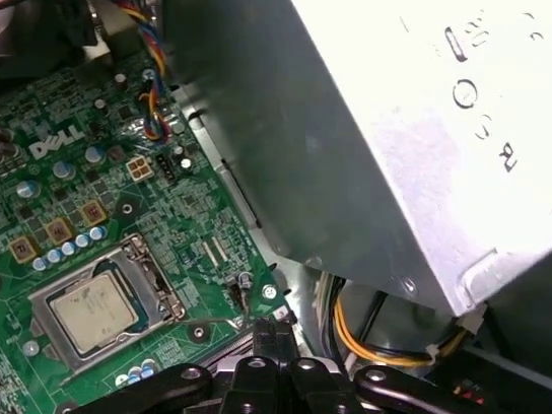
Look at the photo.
Input: Distance from camera to the grey metal power supply box at (357, 92): does it exceed 2 inches? Answer yes or no.
Output: Yes.
Input: Distance from camera to pixel (232, 96): does it exceed 8 inches? Answer yes or no.
Output: No.
Input: Distance from camera to pixel (395, 13): does it exceed 5.9 inches? Answer yes or no.
Output: No.
Input: Distance from camera to pixel (357, 384): does it exceed 2 inches? Answer yes or no.
Output: Yes.
Input: Distance from camera to pixel (365, 193): does it exceed 3 inches? Answer yes or no.
Output: Yes.
Input: Distance from camera to pixel (424, 340): does it exceed 7 inches? Answer yes or no.
Output: Yes.
Input: Camera distance of pixel (191, 382)? Tell me briefly.
Output: 3.7 inches, roughly.
